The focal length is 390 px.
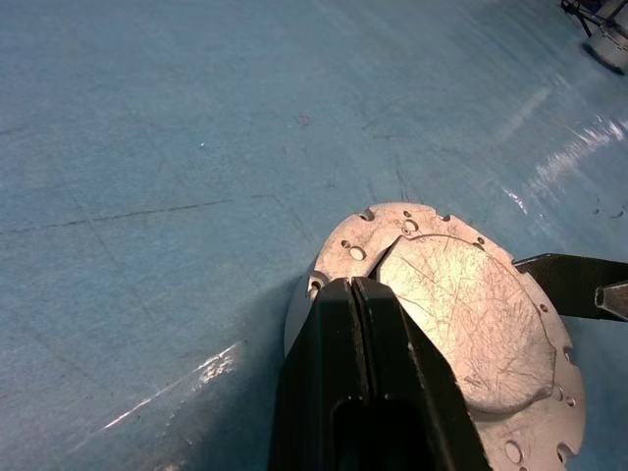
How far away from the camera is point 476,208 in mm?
237

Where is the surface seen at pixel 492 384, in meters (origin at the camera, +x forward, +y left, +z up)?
(0.102, -0.048, -0.039)

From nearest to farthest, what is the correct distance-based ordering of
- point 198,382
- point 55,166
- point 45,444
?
1. point 45,444
2. point 198,382
3. point 55,166

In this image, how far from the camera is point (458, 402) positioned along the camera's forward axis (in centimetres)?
6.2

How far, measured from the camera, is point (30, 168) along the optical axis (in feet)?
0.450

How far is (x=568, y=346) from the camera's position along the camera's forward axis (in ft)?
0.403

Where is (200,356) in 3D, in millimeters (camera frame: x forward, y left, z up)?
(124, 36, -38)

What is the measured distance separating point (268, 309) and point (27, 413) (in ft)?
0.246

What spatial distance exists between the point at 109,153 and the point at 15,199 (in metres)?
0.039

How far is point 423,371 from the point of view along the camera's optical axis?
0.215ft

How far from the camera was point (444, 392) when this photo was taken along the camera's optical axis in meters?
0.063

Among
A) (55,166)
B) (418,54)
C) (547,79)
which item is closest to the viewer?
(55,166)

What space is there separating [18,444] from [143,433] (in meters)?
0.029

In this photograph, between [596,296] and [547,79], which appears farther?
[547,79]

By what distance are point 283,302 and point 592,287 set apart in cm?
12.4

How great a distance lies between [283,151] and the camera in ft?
0.655

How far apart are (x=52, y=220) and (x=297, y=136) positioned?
0.125 m

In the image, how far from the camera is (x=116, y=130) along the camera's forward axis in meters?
0.165

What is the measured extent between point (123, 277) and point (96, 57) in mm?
125

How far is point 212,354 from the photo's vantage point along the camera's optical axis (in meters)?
0.126

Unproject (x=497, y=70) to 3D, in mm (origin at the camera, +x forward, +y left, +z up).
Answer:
(405, -194, 179)

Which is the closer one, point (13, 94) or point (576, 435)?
point (576, 435)

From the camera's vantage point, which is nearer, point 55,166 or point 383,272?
point 383,272
